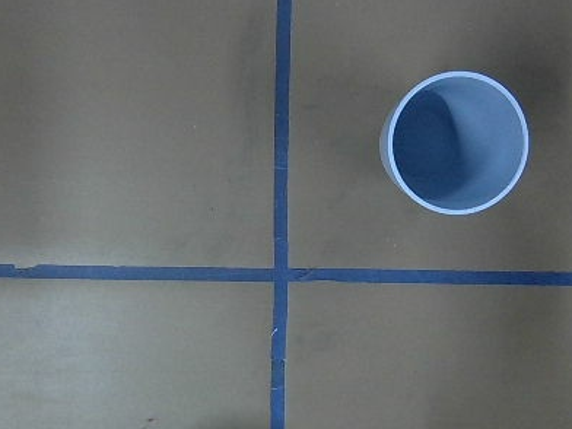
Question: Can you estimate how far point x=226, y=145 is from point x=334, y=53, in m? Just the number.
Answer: 0.099

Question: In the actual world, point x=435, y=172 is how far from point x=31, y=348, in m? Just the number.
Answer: 0.318

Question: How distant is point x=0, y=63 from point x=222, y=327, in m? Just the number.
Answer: 0.242

